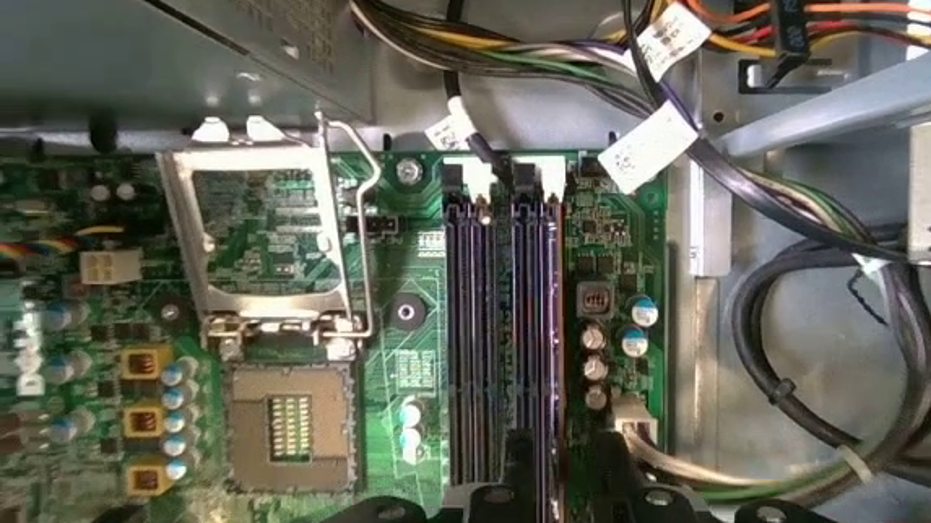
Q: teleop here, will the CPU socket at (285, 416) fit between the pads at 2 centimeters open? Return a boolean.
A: False
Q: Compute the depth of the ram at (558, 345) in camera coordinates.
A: 18.5 centimeters
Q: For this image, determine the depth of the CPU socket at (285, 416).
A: 20.2 centimeters
